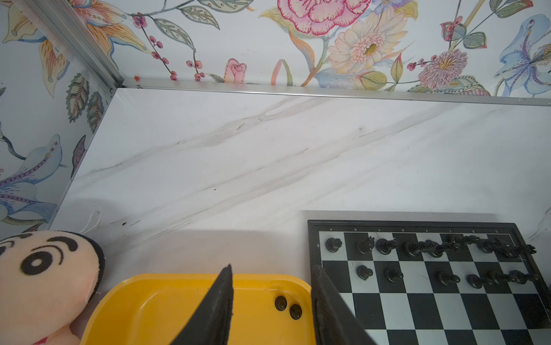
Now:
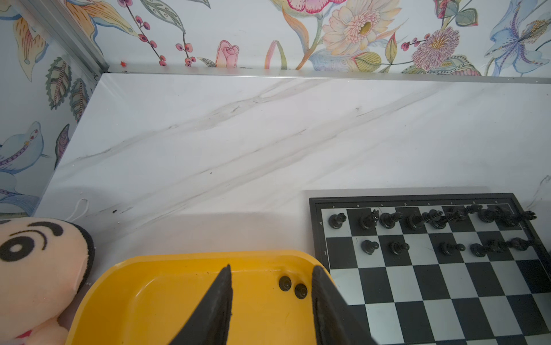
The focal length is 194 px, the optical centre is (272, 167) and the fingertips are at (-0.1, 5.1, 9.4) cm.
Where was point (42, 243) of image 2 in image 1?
[59, 258]
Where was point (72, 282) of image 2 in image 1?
[84, 294]
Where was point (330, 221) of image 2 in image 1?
[326, 244]
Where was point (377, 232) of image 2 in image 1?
[373, 257]
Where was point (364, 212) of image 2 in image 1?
[361, 237]
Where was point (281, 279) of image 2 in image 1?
[277, 299]
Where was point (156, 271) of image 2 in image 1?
[160, 287]
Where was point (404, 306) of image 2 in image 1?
[395, 334]
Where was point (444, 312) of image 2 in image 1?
[436, 342]
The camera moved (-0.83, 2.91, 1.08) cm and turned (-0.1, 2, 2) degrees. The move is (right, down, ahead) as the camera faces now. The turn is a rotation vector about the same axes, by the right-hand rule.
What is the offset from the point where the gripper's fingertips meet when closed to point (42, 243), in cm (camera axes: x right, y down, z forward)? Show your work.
Match in image 1: (59, 258)
Lens distortion: small
Without the rotation = (59, 258) rotated by (0.1, -2, -2) degrees = (47, 269)
Disparity in y = 269 - 243 = 26 px
Pixels from centre = 269 - 167 = 102 px
Depth = (focal length × move down - pixels from centre × move ahead) / disparity = (194 × 2.91 - 102 × 1.08) / 26 = (564.54 - 110.16) / 26 = 454.38 / 26 = 17.5 cm
Right of the camera ≈ -20.8 cm
Down from the camera ≈ 6.4 cm
From the fingertips = (right, down, depth) - fingertips = (-20.8, 6.4, 17.5) - (-0.1, 5.1, 9.4) = (-20.7, 1.3, 8.1) cm
Between the fingers? no
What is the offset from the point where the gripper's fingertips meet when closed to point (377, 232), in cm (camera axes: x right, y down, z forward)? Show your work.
Match in image 1: (373, 257)
Lens distortion: small, but non-square pixels can throw off triangulation
Estimated depth ≈ 26.1 cm
Right of the camera ≈ 14.1 cm
Down from the camera ≈ 8.1 cm
From the fingertips = (right, down, depth) - fingertips = (14.1, 8.1, 26.1) - (-0.1, 5.1, 9.4) = (14.2, 3.0, 16.7) cm
Between the fingers? no
